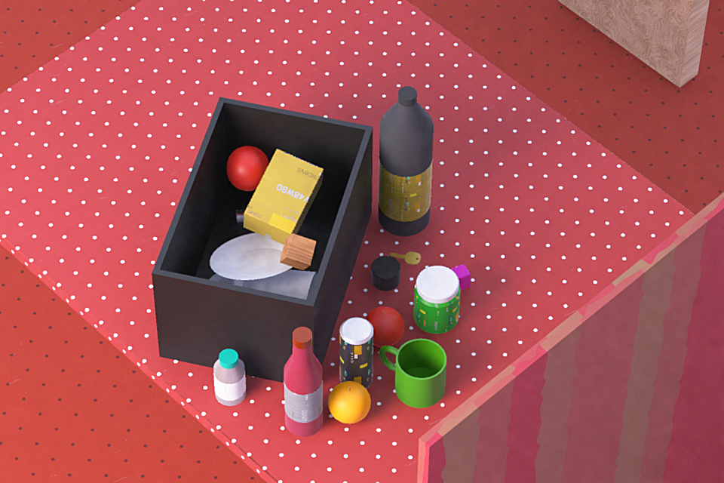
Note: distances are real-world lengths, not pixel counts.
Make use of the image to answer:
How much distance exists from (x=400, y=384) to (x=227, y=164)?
1.565ft

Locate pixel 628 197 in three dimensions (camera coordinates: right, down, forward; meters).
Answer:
(0.455, -0.075, 4.365)

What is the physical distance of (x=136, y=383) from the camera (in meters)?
5.09

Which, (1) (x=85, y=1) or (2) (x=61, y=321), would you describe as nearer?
(2) (x=61, y=321)

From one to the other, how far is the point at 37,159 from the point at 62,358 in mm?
816

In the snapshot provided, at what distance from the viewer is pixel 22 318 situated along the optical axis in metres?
5.20

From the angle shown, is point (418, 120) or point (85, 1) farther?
point (85, 1)

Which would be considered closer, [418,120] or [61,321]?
[418,120]

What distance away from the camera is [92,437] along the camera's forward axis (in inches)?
197.42

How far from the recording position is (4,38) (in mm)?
5680

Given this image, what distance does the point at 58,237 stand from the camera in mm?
4303

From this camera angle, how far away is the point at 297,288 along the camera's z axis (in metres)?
4.13

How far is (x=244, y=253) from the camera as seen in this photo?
13.727 ft

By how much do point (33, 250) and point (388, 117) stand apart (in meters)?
0.65

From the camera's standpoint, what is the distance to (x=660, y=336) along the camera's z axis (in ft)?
12.72

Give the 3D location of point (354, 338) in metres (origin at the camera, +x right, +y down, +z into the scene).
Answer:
(-0.011, 0.152, 4.008)

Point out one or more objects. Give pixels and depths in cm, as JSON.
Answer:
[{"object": "plate", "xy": [248, 258], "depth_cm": 416.6}, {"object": "bottle", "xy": [303, 386], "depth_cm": 394.6}]

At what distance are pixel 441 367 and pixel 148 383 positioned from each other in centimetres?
114.5
